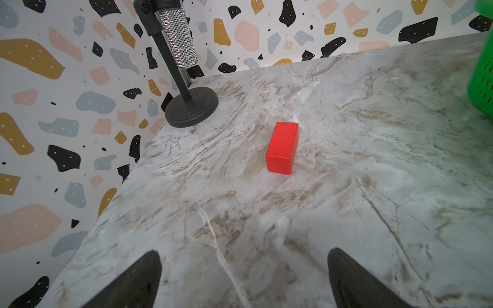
Operator: Could you work out how far sideways the hand must move to line up with the small red block?
(A) left: 1.7 inches (B) right: 1.7 inches
Robot: B
Operator: Where's the black round stand seen at (x=183, y=113) relative to the claw, left or right?
(A) right (B) left
Robot: B
Operator: Tool tip moves 8 inches along its heading. Still short of the black round stand seen at (x=183, y=113) afterwards?
(A) No (B) Yes
Robot: B
Operator: Is it an upward or downward move in the gripper's image to point at the black round stand seen at (x=183, y=113)?
(A) up (B) down
Robot: A
